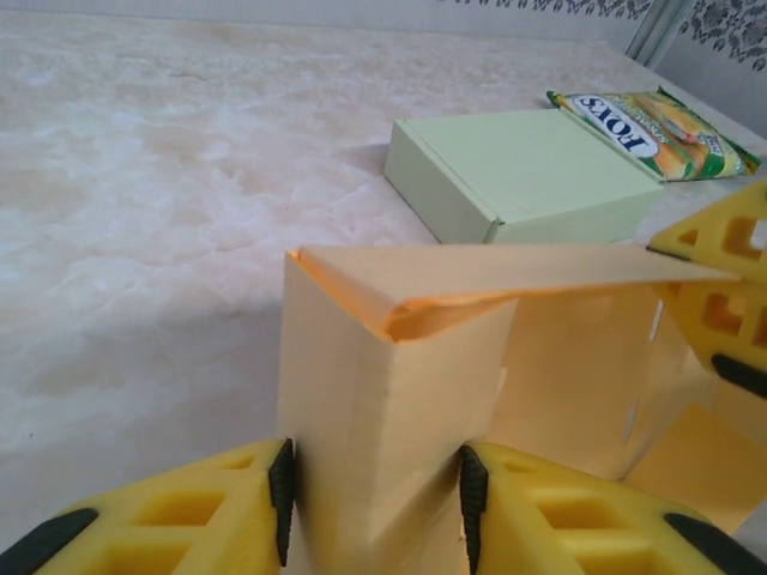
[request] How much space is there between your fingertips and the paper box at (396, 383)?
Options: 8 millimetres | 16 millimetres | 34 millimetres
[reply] 34 millimetres
